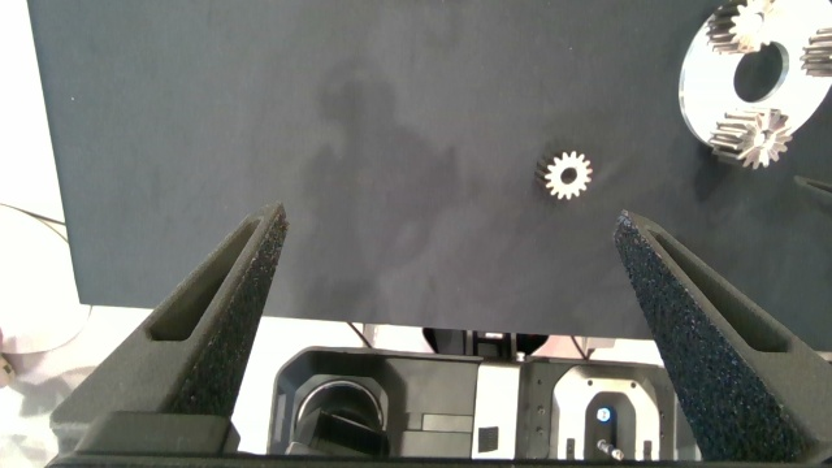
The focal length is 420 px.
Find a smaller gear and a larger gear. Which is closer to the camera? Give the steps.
Smaller gear: at (564, 170), depth: about 37.3 cm
Larger gear: at (737, 37), depth: about 32.8 cm
Comparison: 32.8 < 37.3
Answer: larger gear
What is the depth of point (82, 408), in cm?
6.4
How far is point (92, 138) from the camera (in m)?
0.340
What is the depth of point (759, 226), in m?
0.426
